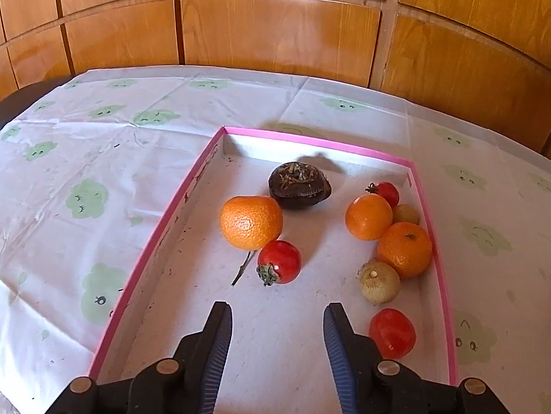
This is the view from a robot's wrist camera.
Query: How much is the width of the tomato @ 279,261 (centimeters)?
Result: 2.7 cm
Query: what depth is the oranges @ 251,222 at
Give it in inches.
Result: 7.2 in
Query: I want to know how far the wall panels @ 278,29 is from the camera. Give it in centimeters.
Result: 42.7 cm
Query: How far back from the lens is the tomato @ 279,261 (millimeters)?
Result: 178 mm
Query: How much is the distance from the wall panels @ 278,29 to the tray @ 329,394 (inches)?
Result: 20.5 in
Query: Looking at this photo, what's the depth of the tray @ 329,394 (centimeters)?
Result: 14.6 cm
